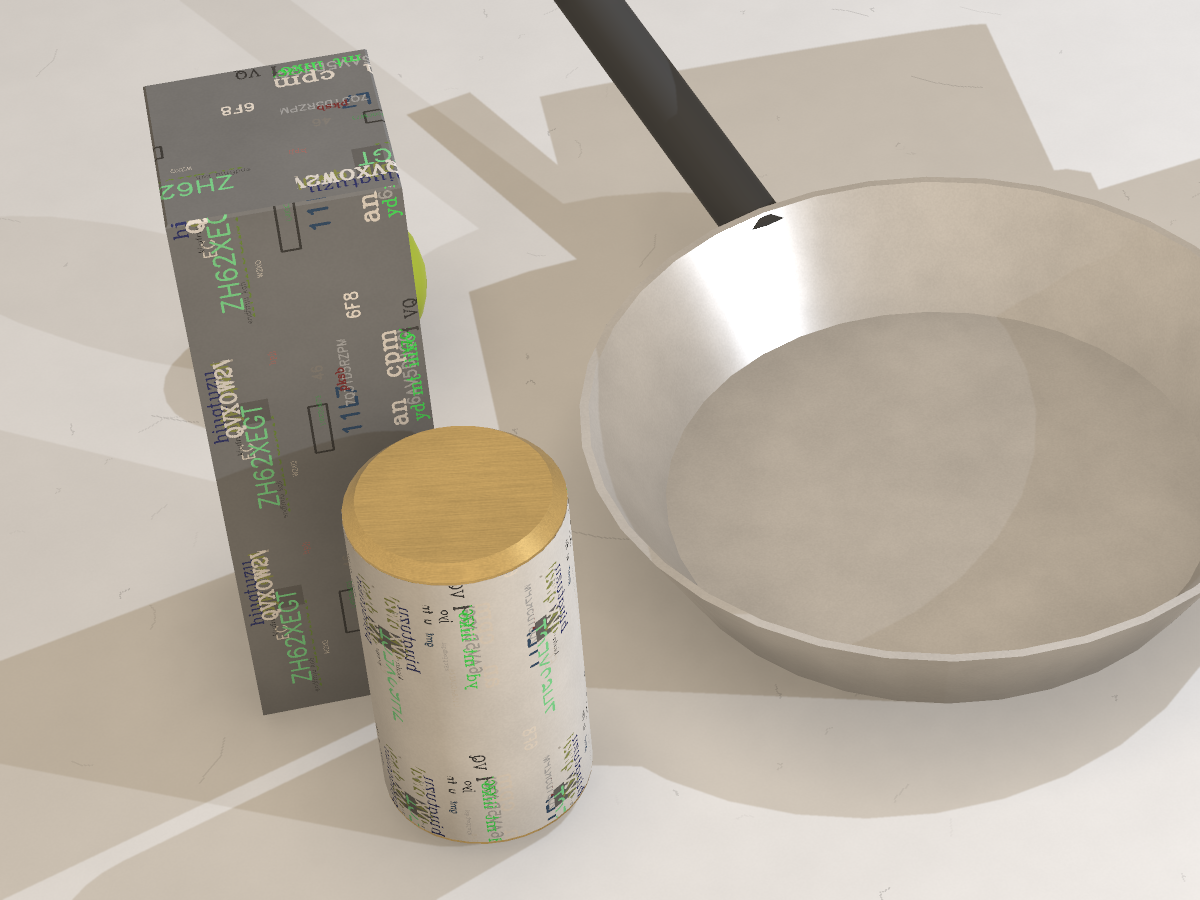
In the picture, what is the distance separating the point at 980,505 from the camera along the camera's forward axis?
1048 mm

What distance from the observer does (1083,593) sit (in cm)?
101.4

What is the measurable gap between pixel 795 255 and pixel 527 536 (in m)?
0.27

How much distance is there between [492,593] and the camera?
2.887ft

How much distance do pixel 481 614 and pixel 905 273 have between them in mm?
298

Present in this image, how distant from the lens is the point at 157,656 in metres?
1.02

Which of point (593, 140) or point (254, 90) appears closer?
point (254, 90)

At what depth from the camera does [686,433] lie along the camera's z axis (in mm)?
1083

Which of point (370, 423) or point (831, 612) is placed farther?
point (831, 612)

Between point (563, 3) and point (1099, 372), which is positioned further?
point (563, 3)

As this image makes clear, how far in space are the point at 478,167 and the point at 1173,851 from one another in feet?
1.38

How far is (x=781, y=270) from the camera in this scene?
111.2 centimetres

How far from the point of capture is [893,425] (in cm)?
108.0

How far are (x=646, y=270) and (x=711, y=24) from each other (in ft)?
0.52

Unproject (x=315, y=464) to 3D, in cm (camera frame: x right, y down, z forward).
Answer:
(-8.6, 0.4, 93.4)

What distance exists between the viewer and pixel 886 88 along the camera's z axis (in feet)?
4.04

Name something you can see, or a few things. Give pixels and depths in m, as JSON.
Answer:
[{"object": "can", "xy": [471, 631], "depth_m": 0.888}]

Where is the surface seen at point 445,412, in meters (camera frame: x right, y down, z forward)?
(-0.055, -0.013, 1.105)
